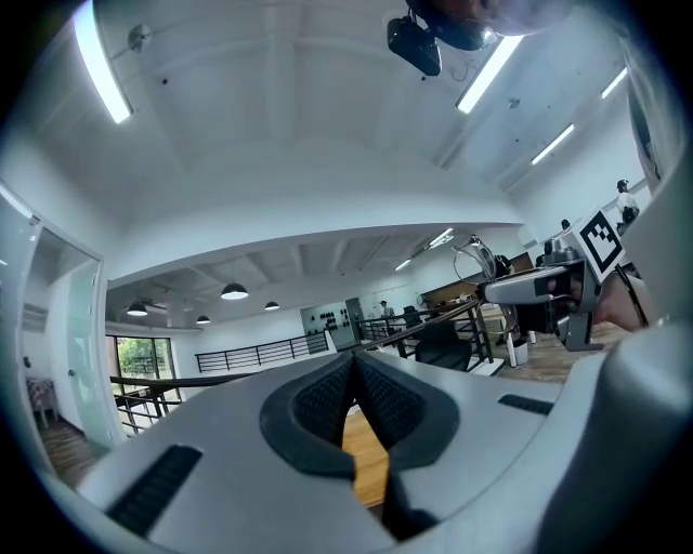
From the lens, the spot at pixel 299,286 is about 7.23 m away.
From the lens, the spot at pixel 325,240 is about 1.85 m away.
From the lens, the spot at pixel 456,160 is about 2.67 m away.
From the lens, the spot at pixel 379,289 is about 8.16 m away.
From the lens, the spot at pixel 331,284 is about 7.66 m away.
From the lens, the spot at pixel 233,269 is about 4.71 m away.
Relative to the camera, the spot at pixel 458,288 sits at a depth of 5.86 m.
